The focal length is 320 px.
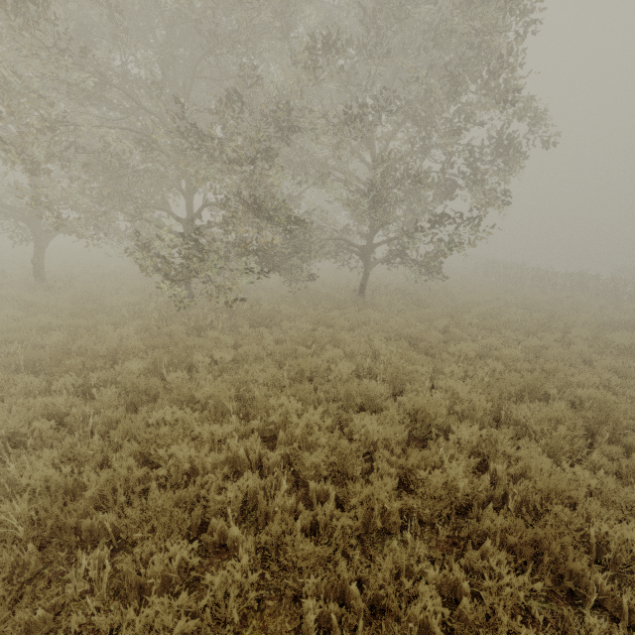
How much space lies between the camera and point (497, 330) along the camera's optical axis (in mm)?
11641

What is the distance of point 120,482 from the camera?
11.8 ft

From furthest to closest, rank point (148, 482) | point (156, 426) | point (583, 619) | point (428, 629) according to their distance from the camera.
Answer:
1. point (156, 426)
2. point (148, 482)
3. point (583, 619)
4. point (428, 629)

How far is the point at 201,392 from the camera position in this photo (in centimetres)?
521

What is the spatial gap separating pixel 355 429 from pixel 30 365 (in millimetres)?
7021

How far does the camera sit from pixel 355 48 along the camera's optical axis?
1038 centimetres

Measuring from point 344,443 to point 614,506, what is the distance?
331 cm

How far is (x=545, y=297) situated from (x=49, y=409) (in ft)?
72.1

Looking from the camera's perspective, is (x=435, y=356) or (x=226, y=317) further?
(x=226, y=317)

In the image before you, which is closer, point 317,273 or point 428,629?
point 428,629

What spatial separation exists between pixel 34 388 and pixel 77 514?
340 cm

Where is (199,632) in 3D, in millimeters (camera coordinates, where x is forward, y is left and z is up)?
(2414, 894, -2395)

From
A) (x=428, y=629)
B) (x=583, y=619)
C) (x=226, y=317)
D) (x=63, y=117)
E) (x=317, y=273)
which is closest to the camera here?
(x=428, y=629)

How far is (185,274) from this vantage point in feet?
28.2

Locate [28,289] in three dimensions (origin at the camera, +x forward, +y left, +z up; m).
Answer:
(12.51, 11.39, 1.11)

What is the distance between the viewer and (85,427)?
186 inches

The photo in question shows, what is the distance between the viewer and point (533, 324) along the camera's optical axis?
11.5 metres

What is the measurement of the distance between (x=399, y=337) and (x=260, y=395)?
5.48 meters

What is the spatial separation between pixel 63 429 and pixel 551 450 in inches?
298

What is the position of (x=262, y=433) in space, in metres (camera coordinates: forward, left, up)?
(5.18, 0.90, -1.88)

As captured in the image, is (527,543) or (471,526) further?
(471,526)

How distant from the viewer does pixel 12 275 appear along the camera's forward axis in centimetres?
1352

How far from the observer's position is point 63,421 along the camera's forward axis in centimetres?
514
